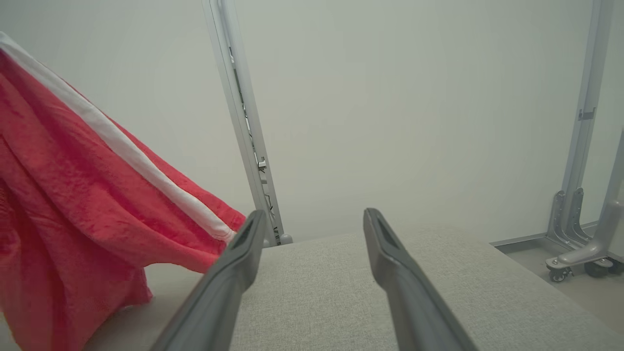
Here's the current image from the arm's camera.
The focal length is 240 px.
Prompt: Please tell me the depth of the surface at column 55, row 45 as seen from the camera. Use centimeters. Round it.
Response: 56 centimeters.

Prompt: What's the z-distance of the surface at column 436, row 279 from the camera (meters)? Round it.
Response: 0.32 meters.

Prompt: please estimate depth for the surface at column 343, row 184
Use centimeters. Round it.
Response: 74 centimeters.

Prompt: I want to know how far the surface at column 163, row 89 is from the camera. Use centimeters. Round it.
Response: 61 centimeters.

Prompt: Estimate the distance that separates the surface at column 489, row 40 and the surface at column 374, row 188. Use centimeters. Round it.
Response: 51 centimeters.

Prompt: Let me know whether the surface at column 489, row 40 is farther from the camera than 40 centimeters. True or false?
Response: True.

